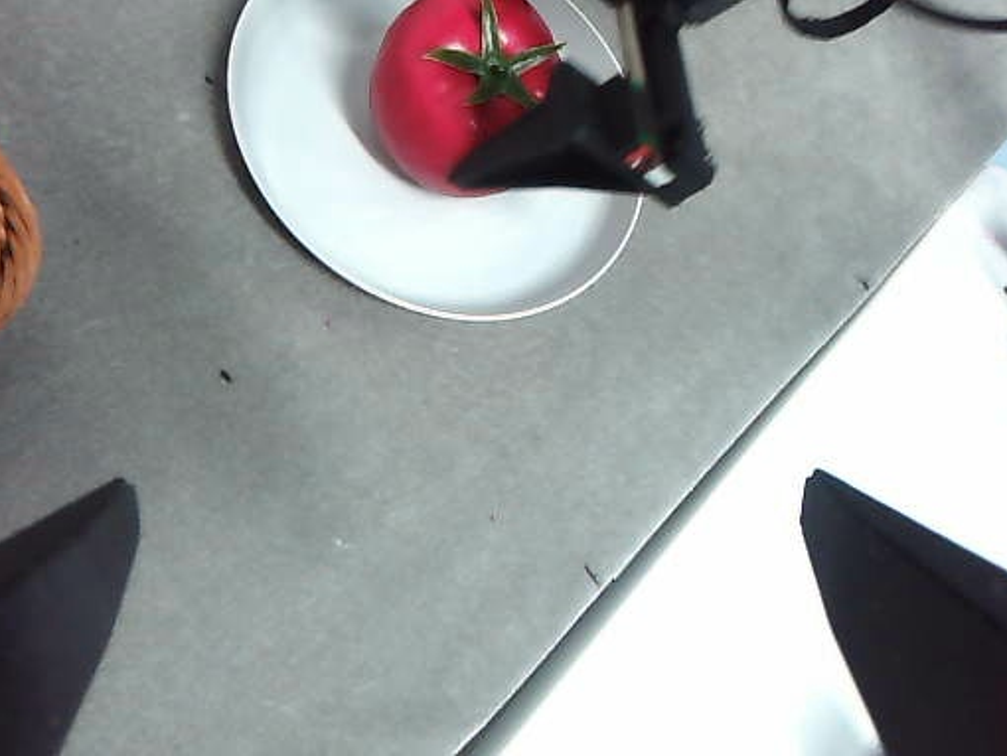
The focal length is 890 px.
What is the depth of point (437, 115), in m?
0.334
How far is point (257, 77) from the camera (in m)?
0.362
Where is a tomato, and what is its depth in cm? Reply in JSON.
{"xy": [468, 56], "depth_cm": 33.2}
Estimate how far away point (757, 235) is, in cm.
44.8
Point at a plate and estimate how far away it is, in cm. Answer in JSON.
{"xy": [500, 257], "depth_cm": 38.3}
